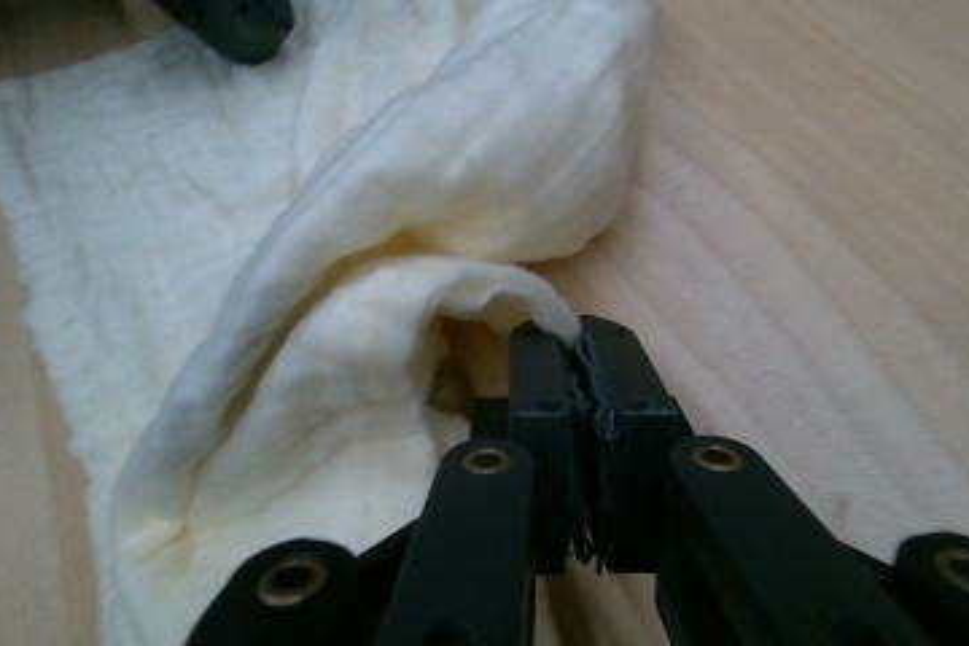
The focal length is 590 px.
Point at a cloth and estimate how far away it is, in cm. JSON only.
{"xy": [450, 127], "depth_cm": 9.2}
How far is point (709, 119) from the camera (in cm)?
14.6
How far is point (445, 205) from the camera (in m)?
0.093
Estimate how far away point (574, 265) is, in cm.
13.3
